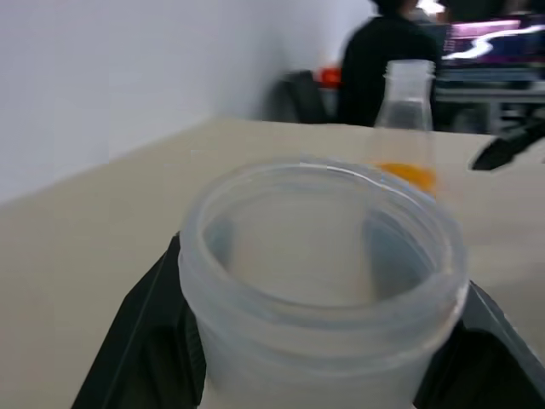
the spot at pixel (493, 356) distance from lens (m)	0.06
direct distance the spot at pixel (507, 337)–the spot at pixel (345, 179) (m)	0.04
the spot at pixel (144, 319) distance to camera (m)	0.06
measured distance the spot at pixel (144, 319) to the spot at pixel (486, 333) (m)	0.06
